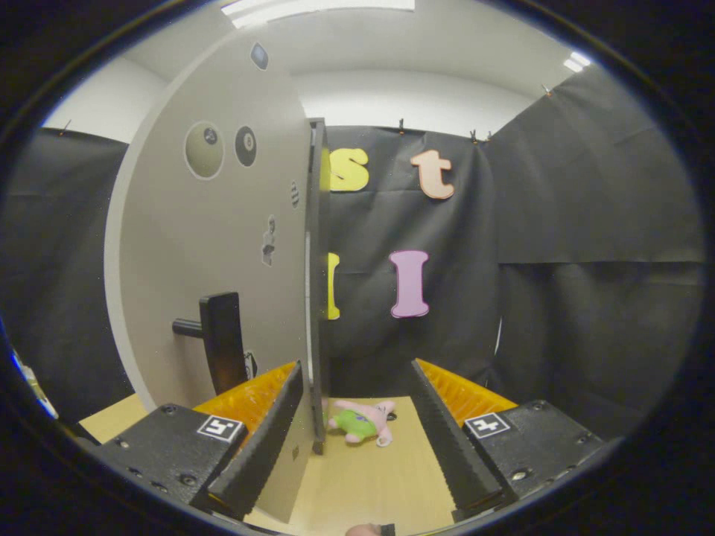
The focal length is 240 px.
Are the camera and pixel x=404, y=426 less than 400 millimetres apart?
no
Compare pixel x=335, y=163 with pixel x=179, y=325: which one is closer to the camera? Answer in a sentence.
The closer one is pixel x=179, y=325.
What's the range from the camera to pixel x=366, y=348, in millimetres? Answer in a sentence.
I'd say 947 millimetres.
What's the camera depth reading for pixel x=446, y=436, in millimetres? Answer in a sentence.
Pixel x=446, y=436 sits about 73 millimetres away.
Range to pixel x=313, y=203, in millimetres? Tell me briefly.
Approximately 410 millimetres.
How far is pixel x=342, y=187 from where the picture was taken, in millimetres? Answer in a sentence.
It's about 958 millimetres away.
